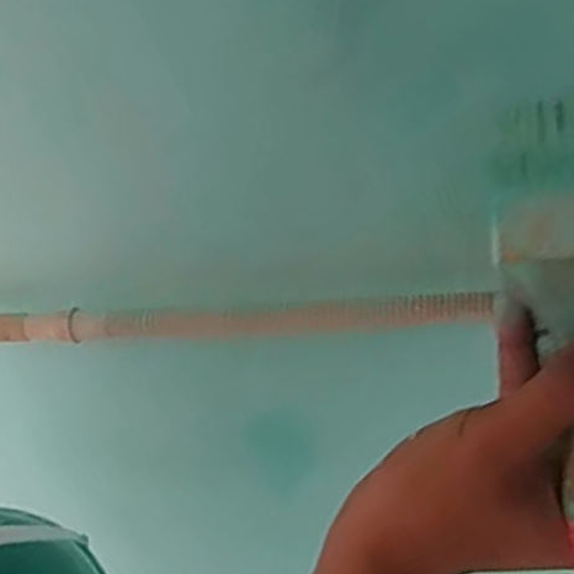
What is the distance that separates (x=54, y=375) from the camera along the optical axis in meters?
1.024

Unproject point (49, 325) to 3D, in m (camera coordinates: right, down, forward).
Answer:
(-0.150, 0.025, 0.529)

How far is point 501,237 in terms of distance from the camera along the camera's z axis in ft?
1.106

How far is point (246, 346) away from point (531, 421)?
71.8 cm

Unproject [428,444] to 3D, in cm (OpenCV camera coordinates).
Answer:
(5.1, 5.8, 31.1)

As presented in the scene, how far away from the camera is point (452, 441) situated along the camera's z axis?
0.305 m

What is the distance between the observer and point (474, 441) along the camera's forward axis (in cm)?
30.0

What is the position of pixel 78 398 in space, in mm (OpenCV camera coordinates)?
(-256, 138, 1020)

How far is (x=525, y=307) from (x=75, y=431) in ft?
2.565

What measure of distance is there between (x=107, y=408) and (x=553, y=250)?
769 mm

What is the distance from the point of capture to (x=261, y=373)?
1008mm

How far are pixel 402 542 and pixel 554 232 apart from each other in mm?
129

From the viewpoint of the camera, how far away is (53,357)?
101.8 cm

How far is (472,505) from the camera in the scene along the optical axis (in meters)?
0.298

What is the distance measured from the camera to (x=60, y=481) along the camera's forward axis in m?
1.017

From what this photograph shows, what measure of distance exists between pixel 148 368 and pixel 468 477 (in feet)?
2.451

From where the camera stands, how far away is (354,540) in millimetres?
321
